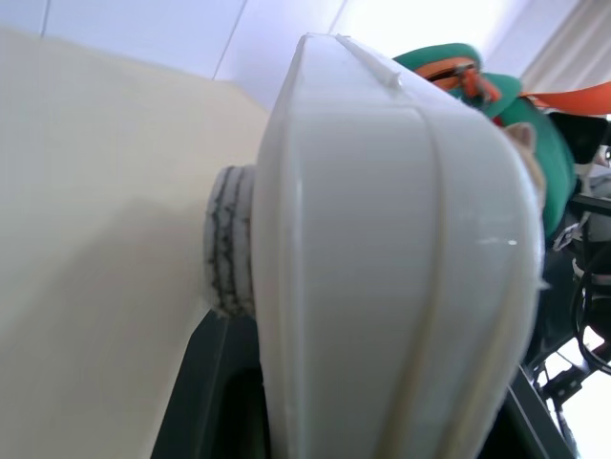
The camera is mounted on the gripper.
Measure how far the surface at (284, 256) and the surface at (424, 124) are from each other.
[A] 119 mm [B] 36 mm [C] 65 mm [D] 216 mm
B

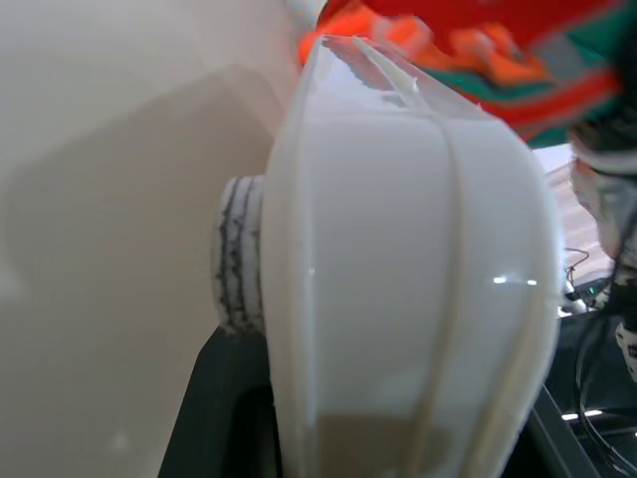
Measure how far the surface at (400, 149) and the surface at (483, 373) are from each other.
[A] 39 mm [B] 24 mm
A

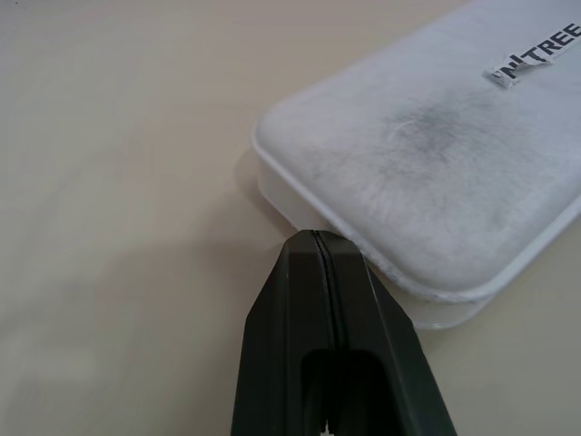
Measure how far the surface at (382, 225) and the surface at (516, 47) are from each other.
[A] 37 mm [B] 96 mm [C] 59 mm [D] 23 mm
B

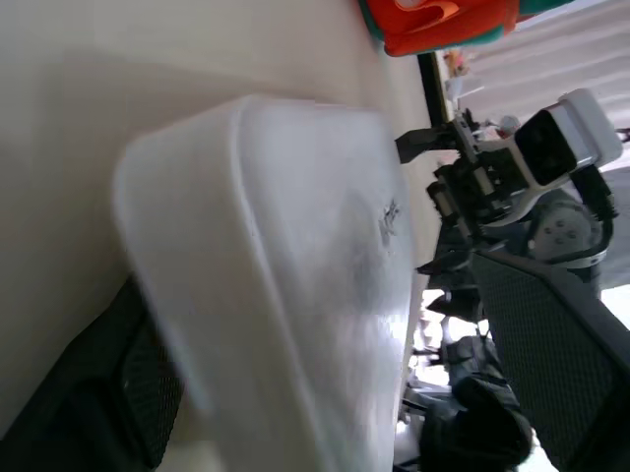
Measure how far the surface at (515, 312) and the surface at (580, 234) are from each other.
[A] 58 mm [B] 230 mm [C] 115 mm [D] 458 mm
B

